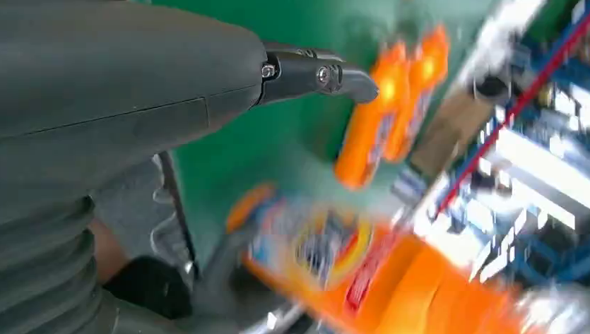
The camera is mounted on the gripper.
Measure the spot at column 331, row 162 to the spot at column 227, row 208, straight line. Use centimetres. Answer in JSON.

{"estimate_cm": 25.2}

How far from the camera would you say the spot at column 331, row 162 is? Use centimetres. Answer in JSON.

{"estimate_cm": 61.2}

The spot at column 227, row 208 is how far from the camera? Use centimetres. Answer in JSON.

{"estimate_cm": 44.0}

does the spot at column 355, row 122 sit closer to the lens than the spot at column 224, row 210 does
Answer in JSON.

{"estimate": false}

